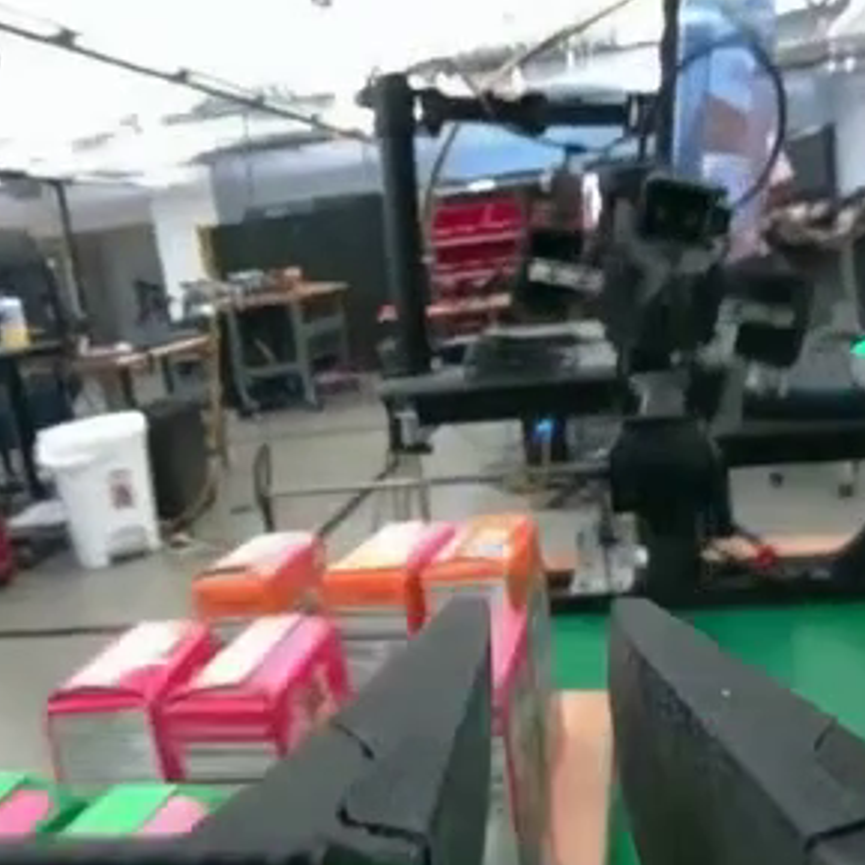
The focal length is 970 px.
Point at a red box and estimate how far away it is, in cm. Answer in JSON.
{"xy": [264, 689], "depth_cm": 33.6}
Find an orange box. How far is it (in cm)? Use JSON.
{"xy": [258, 582], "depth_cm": 46.4}
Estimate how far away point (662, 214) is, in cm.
63.2
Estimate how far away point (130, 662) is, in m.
0.374
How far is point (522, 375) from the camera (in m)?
1.254
